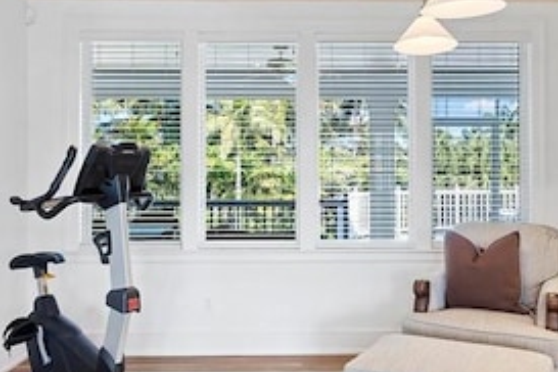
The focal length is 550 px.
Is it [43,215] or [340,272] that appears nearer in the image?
[43,215]

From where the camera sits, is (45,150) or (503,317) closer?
(503,317)

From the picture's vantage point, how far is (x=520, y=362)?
91.8 inches

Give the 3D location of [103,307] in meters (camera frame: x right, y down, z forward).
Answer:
(-1.31, 0.93, 4.31)

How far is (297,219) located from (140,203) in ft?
4.93

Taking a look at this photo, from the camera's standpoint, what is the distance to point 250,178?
4288 millimetres

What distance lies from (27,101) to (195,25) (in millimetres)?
1392

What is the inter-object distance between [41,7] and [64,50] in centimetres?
36

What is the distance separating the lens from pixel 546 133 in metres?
4.05

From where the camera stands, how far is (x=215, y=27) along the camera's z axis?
4.28 metres

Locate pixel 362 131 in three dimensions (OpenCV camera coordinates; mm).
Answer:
(673, -422, 4226)

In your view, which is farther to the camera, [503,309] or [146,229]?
[146,229]

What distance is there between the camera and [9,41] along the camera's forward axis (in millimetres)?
4091

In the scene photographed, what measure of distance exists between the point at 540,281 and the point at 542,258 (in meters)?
0.14

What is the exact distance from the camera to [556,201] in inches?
160

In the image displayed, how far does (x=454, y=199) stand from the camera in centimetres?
417

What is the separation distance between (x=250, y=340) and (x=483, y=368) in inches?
88.4

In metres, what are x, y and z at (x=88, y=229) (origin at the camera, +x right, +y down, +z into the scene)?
(-1.44, 0.34, 4.37)

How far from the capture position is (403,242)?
165 inches

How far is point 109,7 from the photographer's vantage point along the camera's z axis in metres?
4.35

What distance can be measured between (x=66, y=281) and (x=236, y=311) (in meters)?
1.32
